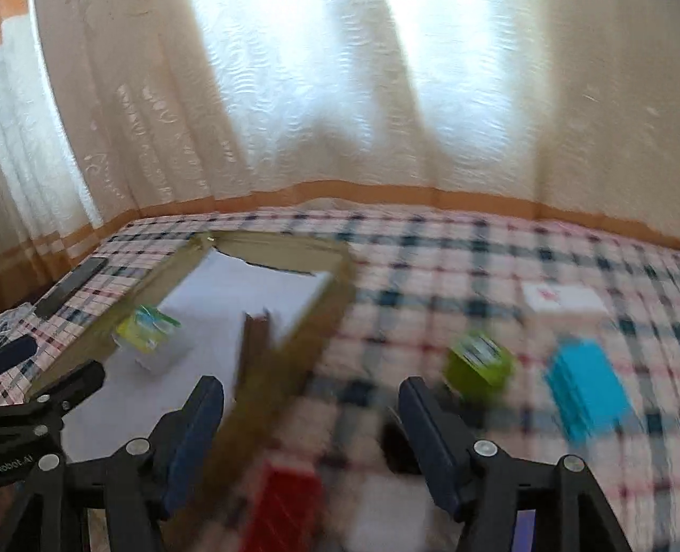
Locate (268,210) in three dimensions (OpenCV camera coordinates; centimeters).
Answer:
(-11.5, -10.8, 52.1)

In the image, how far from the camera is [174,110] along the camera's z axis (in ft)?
1.462

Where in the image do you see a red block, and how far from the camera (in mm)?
(282, 521), 135 mm

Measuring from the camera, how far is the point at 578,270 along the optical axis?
304 mm

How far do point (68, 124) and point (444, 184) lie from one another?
2.426 ft

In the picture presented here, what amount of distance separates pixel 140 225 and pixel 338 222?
1.463 ft

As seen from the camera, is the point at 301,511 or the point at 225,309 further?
the point at 225,309

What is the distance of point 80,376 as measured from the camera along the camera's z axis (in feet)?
0.432

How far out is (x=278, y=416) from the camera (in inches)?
8.29

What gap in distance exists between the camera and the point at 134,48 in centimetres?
36.9

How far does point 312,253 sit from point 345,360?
0.405 feet

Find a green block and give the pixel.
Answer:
[478,364]

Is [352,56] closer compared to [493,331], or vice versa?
[493,331]

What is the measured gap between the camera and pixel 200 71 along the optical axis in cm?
38.0

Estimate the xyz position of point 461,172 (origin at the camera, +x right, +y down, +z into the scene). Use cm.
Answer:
(16.3, -13.9, 40.3)

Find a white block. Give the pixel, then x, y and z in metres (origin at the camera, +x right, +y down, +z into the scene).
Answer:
(388, 521), at (0.028, 0.123, 0.131)

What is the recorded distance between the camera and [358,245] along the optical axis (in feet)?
1.302

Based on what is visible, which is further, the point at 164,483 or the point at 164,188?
the point at 164,188

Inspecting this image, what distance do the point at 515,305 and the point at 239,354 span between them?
25.0 cm

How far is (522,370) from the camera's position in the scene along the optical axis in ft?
0.716

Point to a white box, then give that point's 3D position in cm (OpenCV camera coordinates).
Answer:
[564, 296], at (19.6, 1.4, 23.7)

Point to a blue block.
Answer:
(585,396)
